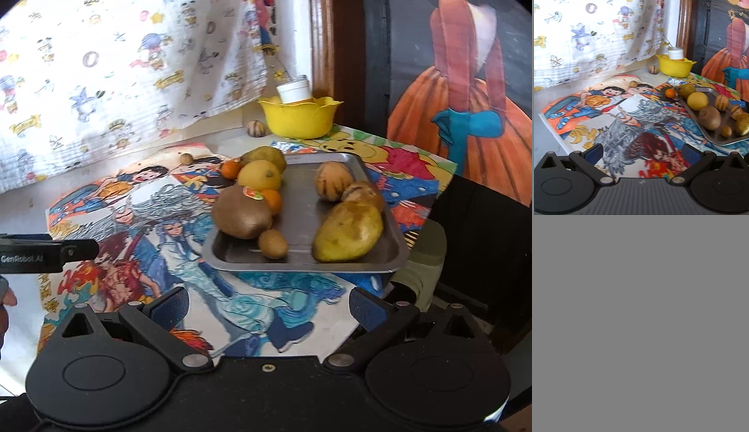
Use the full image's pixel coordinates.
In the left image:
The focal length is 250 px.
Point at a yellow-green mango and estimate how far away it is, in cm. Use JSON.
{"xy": [349, 232], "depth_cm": 20.4}
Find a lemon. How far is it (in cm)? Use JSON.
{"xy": [259, 175], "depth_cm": 30.5}
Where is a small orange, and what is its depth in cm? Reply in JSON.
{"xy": [231, 169], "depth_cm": 39.8}
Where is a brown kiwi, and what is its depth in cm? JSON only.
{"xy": [241, 214], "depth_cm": 24.5}
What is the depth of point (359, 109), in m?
0.770
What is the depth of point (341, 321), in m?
0.170
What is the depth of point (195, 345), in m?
0.164
